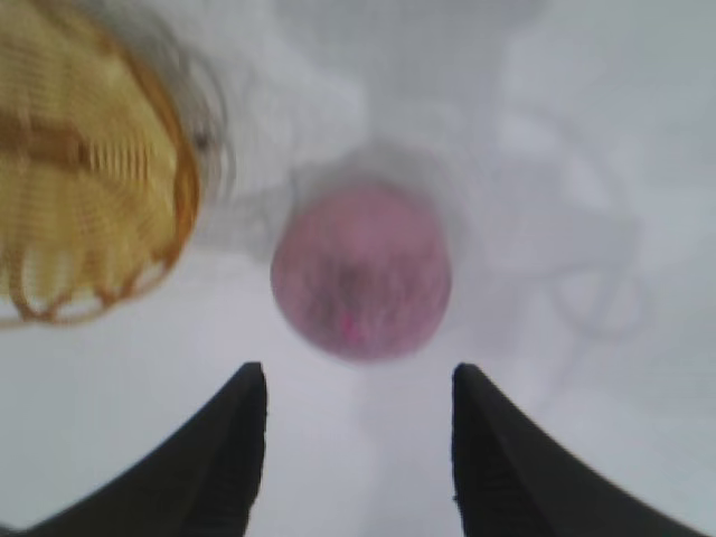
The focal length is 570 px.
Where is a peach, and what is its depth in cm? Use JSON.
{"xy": [360, 272], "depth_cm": 18.7}
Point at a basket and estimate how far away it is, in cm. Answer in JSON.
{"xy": [84, 169], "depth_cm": 20.6}
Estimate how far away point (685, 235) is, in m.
0.209
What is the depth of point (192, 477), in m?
0.079
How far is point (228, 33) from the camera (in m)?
0.199
